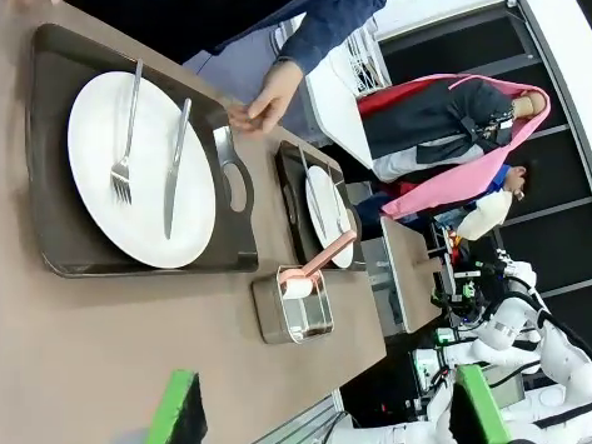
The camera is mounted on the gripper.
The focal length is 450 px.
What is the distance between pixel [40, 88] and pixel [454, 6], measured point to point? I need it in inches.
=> 208.3 in.
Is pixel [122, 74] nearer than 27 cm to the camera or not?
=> No.
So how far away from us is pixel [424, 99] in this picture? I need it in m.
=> 1.998 m.
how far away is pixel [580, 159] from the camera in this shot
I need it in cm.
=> 419.3 cm.
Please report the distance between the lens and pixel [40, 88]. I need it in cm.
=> 42.9 cm.
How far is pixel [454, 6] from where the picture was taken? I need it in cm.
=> 467.0 cm.
